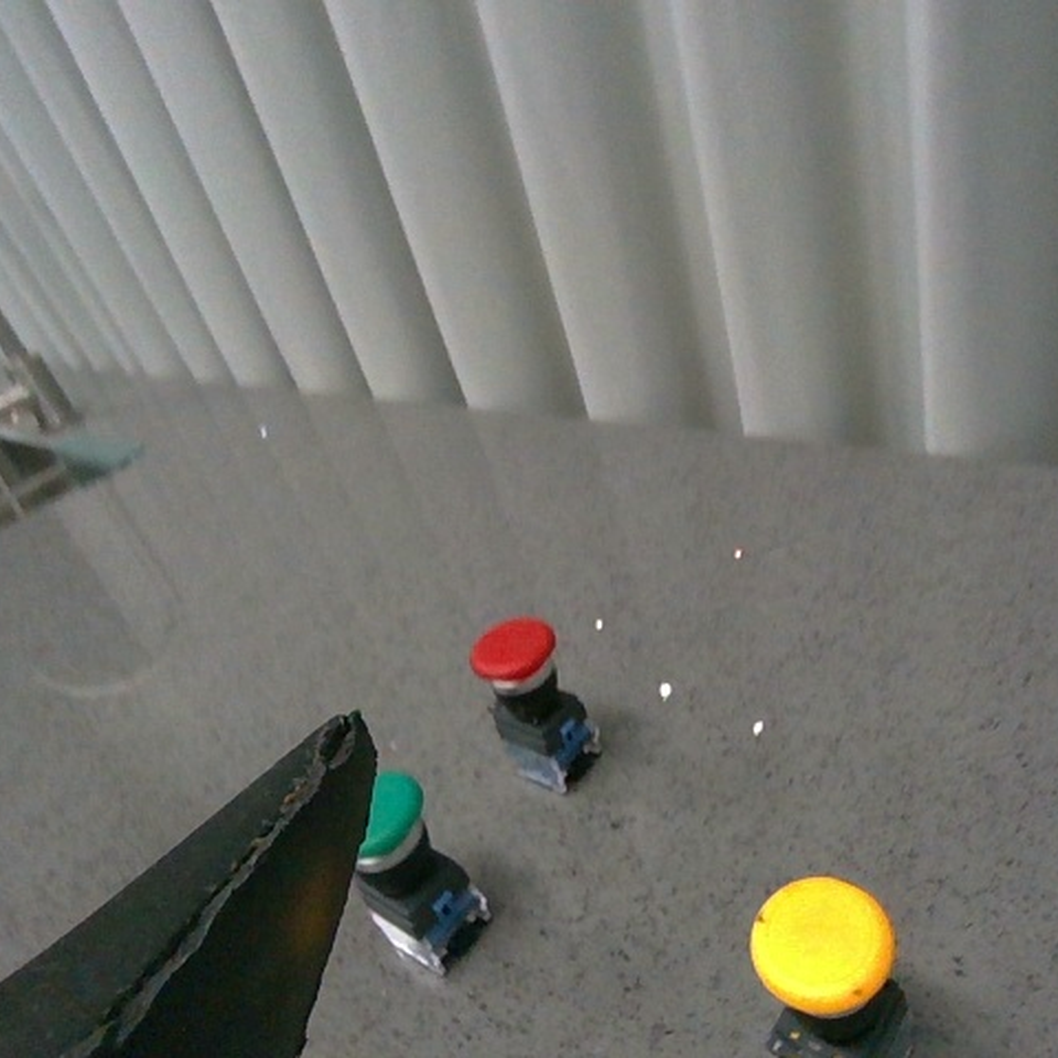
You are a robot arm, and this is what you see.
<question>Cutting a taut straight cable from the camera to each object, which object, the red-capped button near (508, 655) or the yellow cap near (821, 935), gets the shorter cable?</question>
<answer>the yellow cap</answer>
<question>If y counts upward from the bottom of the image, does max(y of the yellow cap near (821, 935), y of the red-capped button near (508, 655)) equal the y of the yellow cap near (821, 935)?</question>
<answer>no</answer>
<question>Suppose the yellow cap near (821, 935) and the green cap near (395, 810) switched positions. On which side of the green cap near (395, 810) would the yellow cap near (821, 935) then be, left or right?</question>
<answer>left</answer>
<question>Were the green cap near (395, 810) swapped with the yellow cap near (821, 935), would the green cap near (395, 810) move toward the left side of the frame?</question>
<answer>no</answer>
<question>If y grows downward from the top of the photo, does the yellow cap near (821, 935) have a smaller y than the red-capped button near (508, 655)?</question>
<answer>no</answer>
